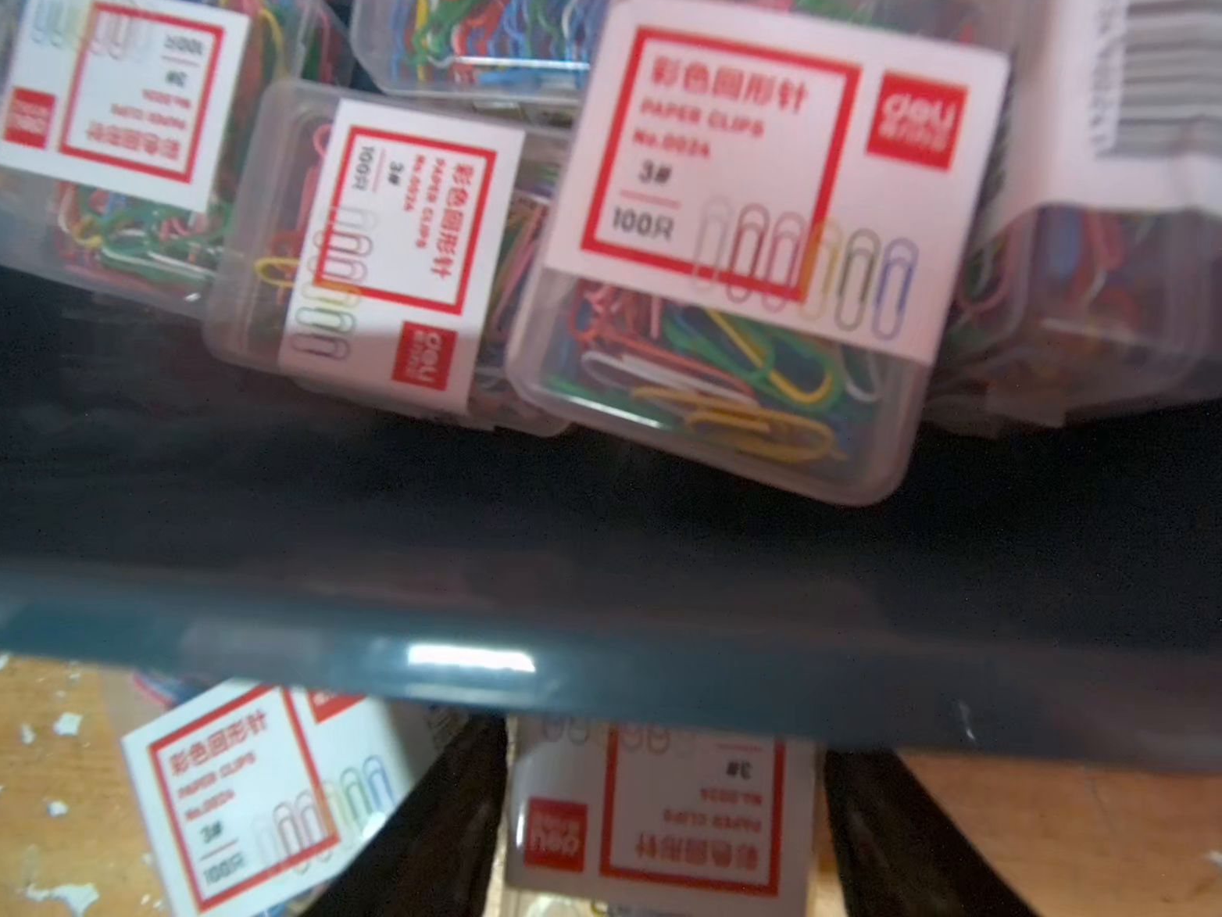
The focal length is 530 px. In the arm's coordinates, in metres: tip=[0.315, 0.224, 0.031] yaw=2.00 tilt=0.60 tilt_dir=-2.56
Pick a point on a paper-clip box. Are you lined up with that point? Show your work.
Paper-clip box: at (655, 823)
Going straight down, the gripper lands at: (672, 737)
Error right in the picture ≈ -0.002 m
Error up in the picture ≈ -0.010 m
Picture right, in the arm's axes = (cos(yaw), sin(yaw)) = (cos(2.00), sin(2.00)) = (-0.416, 0.909)
Picture up, in the arm's axes = (-sin(yaw), cos(yaw)) = (-0.909, -0.416)
Move = error right × picture right + error up × picture up = -0.002 × (-0.416, 0.909) + (-0.010) × (-0.909, -0.416) = (0.010, 0.002) m
Goal = tip + move = (0.315, 0.224) + (0.010, 0.002) = (0.325, 0.226) m
Length of the move = √(0.010² + 0.002²) = 0.010 m
Lined up (within 0.02 m)? 0.010 < 0.02, so yes
